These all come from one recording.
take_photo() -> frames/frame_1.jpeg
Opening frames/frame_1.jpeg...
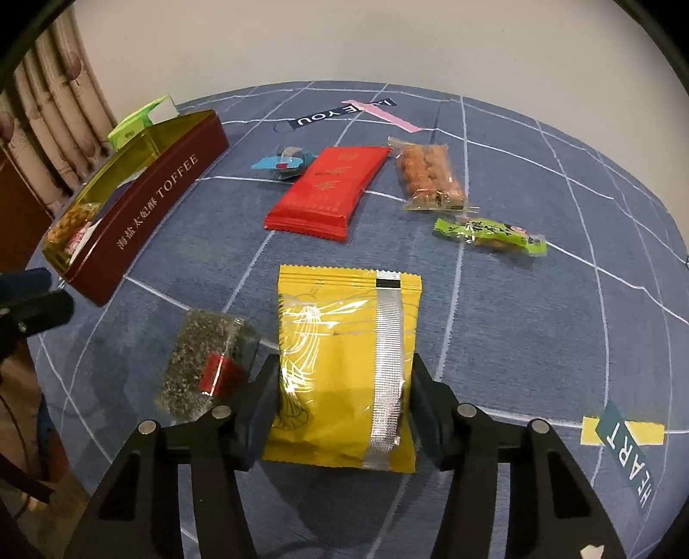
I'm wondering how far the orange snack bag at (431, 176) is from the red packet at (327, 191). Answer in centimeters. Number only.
7.4

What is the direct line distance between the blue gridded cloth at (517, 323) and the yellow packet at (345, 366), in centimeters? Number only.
10.3

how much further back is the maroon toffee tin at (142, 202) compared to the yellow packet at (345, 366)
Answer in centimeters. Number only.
7.0

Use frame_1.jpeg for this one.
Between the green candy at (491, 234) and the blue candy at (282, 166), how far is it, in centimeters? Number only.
15.2

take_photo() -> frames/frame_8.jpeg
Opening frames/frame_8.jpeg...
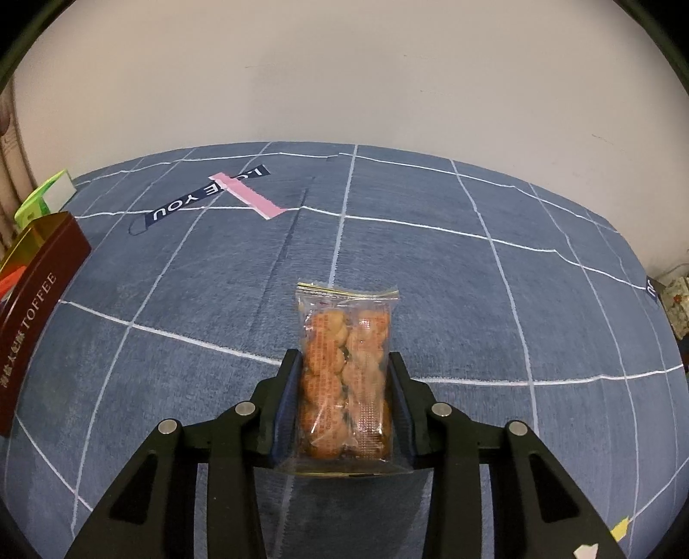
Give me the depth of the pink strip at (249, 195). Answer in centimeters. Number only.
22.0

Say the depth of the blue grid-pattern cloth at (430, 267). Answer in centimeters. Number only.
17.2

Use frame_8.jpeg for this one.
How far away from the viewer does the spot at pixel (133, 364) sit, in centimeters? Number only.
11.5

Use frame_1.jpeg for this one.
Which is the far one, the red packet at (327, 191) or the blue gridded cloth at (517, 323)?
red packet

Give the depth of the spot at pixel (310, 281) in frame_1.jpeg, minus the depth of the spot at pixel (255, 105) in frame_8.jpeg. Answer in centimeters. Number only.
-14.9

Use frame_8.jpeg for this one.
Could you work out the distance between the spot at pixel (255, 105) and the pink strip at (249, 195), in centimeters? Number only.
17.7

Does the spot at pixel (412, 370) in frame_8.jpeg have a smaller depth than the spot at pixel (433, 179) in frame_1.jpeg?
yep

